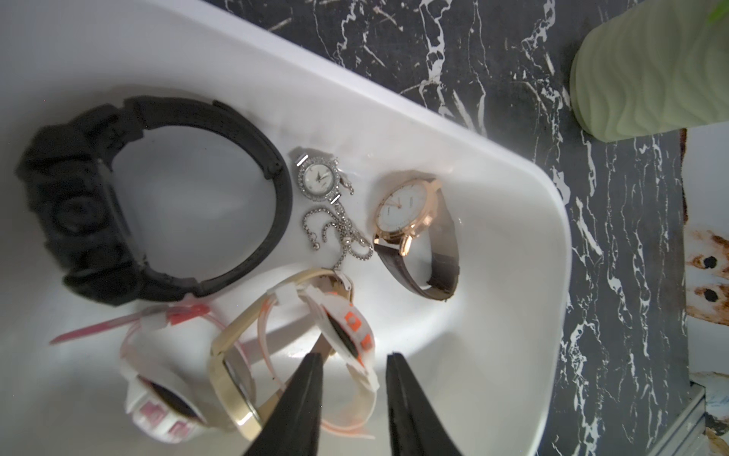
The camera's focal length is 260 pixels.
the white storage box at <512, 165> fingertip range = 11 centimeters.
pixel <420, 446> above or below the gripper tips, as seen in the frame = Below.
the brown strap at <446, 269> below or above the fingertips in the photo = Above.
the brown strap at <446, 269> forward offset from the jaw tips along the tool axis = 7 centimeters.
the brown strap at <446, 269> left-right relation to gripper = Right.
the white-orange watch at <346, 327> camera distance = 11 centimeters.
